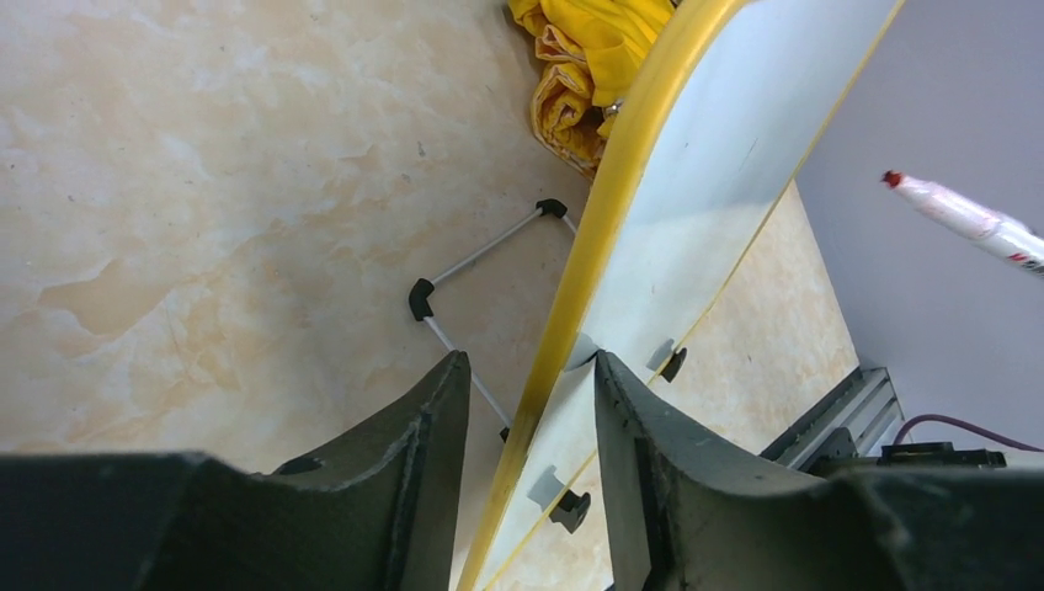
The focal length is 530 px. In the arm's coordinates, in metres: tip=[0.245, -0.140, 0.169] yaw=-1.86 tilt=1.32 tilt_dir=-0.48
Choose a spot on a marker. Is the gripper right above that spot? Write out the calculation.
Marker: pixel (995, 230)
Spot straight below the gripper: (530, 364)
Error right in the image: about 0.083 m
Error up in the image: about 0.029 m
Image right, in the arm's axes = (cos(yaw), sin(yaw)) = (cos(-1.86), sin(-1.86)) = (-0.285, -0.958)
Image up, in the arm's axes = (-sin(yaw), cos(yaw)) = (0.958, -0.285)
Move = error right * image right + error up * image up = 0.083 * (-0.285, -0.958) + 0.029 * (0.958, -0.285) = (0.004, -0.088) m
New position = tip + move = (0.245, -0.140) + (0.004, -0.088) = (0.249, -0.228) m
Length of the move = sqrt(0.004^2 + (-0.088)^2) = 0.088 m
Lined up (within 0.02 m)? 0.088 >= 0.02, so no
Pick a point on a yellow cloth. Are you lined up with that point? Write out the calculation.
Yellow cloth: pixel (596, 33)
Spot straight below the gripper: (530, 364)
Error right in the image: about 0.125 m
Error up in the image: about 0.294 m
Image right, in the arm's axes = (cos(yaw), sin(yaw)) = (cos(-1.86), sin(-1.86)) = (-0.285, -0.958)
Image up, in the arm's axes = (-sin(yaw), cos(yaw)) = (0.958, -0.285)
Move = error right * image right + error up * image up = 0.125 * (-0.285, -0.958) + 0.294 * (0.958, -0.285) = (0.246, -0.204) m
New position = tip + move = (0.245, -0.140) + (0.246, -0.204) = (0.491, -0.344) m
Length of the move = sqrt(0.246^2 + (-0.204)^2) = 0.320 m
Lined up (within 0.02 m)? 0.320 >= 0.02, so no
